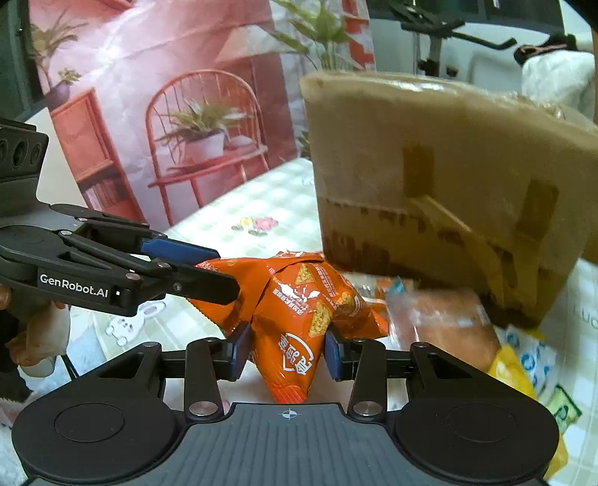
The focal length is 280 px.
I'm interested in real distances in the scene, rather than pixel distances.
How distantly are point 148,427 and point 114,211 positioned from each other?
3.618 ft

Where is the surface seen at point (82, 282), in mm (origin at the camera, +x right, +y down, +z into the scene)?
(-100, 10, 106)

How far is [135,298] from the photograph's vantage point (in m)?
0.121

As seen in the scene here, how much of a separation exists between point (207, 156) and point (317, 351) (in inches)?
38.54

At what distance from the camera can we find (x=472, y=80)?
95.1 cm

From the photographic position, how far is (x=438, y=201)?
8.68 inches

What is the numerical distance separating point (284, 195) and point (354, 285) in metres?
0.318

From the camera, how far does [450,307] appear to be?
233 millimetres

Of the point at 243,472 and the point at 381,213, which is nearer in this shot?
the point at 243,472

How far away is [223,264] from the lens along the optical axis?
17.8 centimetres

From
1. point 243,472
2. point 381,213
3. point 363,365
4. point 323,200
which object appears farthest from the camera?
point 323,200

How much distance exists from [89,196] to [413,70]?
1766mm

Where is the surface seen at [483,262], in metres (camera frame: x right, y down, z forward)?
(0.183, 0.001, 0.220)

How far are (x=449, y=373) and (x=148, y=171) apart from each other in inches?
41.70

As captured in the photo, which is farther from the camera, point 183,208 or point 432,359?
point 183,208

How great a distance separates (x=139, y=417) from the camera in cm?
4.9

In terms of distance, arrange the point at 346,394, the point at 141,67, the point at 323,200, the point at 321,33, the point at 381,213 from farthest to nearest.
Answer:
1. the point at 321,33
2. the point at 141,67
3. the point at 323,200
4. the point at 381,213
5. the point at 346,394

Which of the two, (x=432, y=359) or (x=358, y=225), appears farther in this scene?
(x=358, y=225)

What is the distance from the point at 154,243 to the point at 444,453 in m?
0.207

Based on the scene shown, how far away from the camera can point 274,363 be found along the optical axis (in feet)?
0.419

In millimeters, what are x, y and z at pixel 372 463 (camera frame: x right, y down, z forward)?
(15, 38, 40)

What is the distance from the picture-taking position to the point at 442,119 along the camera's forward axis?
17.3 cm

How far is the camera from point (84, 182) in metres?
0.803
